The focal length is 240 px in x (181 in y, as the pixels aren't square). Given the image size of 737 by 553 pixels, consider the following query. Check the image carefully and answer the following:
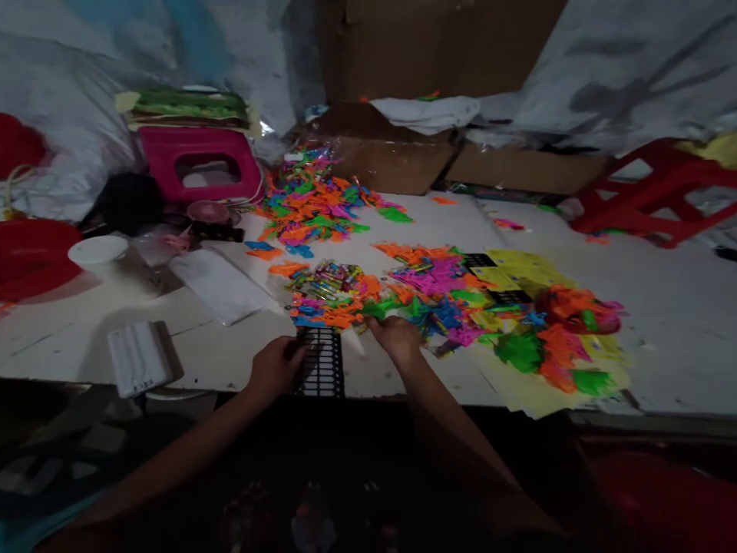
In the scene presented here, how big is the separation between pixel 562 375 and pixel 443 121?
78.5cm

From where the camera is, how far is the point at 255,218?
0.660m

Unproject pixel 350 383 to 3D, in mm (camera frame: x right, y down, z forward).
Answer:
(-33, 241, 415)

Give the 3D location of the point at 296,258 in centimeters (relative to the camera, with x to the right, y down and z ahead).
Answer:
(-18.4, -6.1, 59.0)

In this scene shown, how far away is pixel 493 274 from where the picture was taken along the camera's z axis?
27.34 inches

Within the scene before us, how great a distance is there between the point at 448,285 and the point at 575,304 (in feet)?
0.781

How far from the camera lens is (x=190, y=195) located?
1.858ft

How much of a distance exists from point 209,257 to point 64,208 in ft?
1.303

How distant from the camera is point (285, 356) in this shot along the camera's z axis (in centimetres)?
34.0

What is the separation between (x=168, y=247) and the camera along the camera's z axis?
49.0 cm

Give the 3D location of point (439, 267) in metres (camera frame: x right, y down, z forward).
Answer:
(0.157, -0.026, 0.616)

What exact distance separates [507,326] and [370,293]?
30.0cm

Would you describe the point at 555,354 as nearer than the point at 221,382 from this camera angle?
No

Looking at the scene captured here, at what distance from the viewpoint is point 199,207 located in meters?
0.565

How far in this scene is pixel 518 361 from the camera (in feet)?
1.705

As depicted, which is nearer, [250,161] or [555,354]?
[555,354]

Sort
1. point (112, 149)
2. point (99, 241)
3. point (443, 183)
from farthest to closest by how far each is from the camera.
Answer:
1. point (443, 183)
2. point (112, 149)
3. point (99, 241)

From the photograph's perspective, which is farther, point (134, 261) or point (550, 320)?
point (550, 320)

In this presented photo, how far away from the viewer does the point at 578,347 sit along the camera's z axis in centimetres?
57.7

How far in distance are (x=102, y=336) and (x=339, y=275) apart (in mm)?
481

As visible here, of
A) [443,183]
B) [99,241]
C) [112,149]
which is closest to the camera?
[99,241]

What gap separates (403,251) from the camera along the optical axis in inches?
26.33

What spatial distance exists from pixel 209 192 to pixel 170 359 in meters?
0.556
